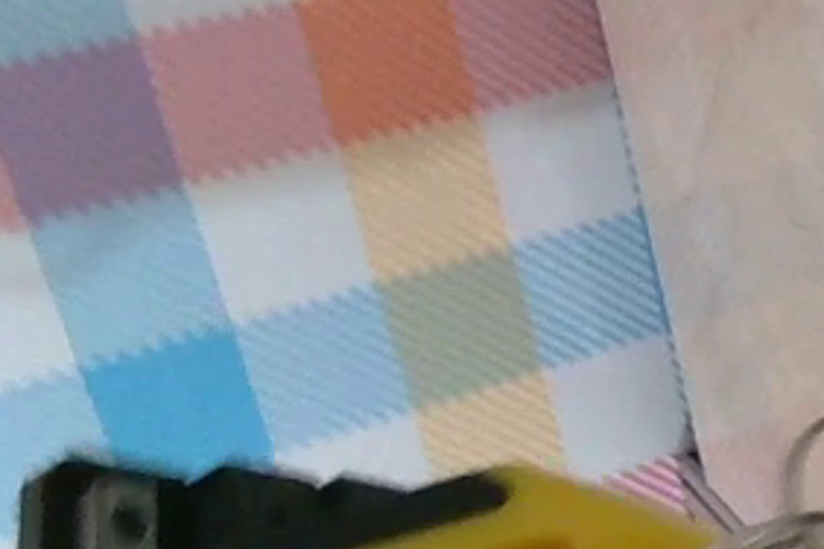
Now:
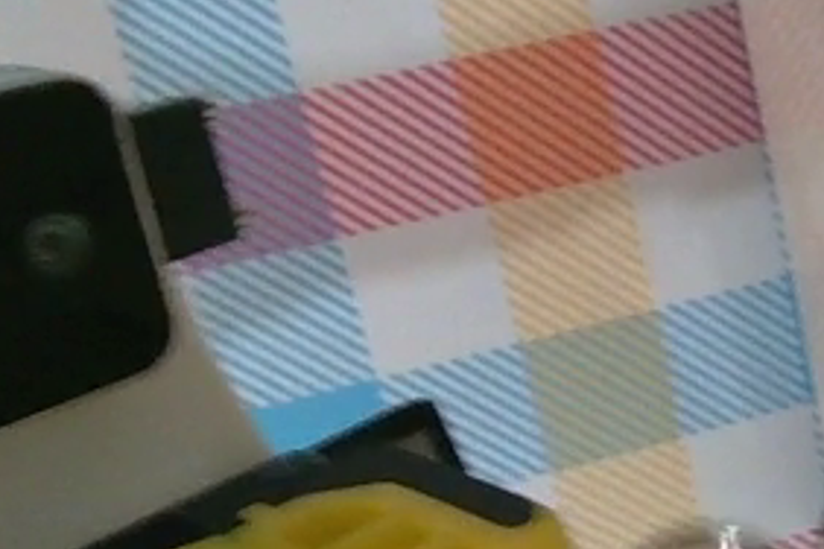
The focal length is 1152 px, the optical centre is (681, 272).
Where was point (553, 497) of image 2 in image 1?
[424, 438]
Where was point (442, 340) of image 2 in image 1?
[298, 284]
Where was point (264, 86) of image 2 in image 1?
[97, 30]
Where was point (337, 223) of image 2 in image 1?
[181, 168]
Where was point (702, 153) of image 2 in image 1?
[553, 91]
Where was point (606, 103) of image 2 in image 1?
[455, 43]
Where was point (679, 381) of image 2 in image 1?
[538, 316]
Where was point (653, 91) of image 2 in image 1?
[501, 31]
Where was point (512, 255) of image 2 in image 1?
[366, 197]
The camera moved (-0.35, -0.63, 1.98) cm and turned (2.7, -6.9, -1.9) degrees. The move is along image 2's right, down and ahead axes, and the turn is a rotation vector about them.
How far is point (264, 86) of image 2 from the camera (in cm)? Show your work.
Match in image 1: (97, 30)
Lens distortion: small
Without the rotation = (97, 30) rotated by (-2.7, 6.9, 1.9) degrees = (273, 81)
Disparity in x = 273 − 264 = 9 px, too small to triangulate
Estimated depth ≈ 64.9 cm
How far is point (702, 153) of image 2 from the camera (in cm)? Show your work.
Match in image 1: (553, 91)
Lens distortion: small
Without the rotation = (553, 91) rotated by (-2.7, 6.9, 1.9) degrees = (698, 145)
Disparity in y = 145 − 153 = -8 px, too small to triangulate
Estimated depth ≈ 70.8 cm
